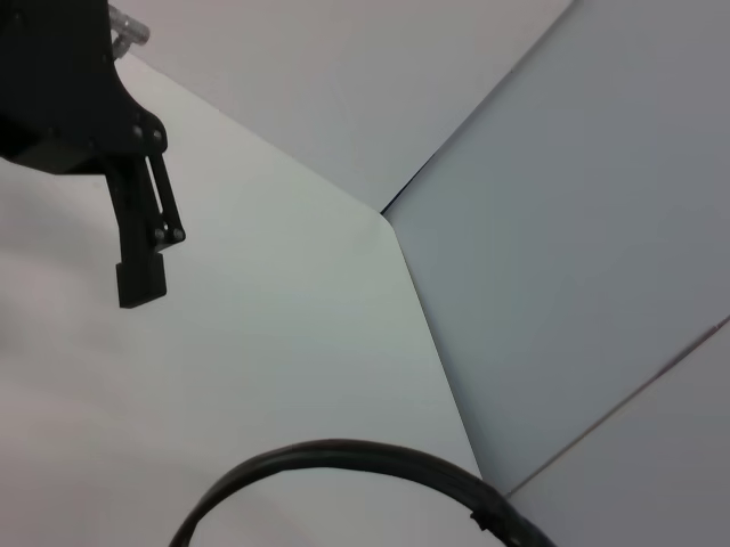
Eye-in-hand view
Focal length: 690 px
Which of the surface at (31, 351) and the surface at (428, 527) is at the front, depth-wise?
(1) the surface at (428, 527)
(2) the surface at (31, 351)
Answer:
(2) the surface at (31, 351)
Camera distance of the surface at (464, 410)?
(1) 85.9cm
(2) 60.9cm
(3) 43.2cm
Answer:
(2) 60.9cm
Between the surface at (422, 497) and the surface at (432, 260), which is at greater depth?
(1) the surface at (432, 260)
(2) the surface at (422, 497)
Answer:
(1) the surface at (432, 260)
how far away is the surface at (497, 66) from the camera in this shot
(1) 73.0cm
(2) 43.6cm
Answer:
(1) 73.0cm
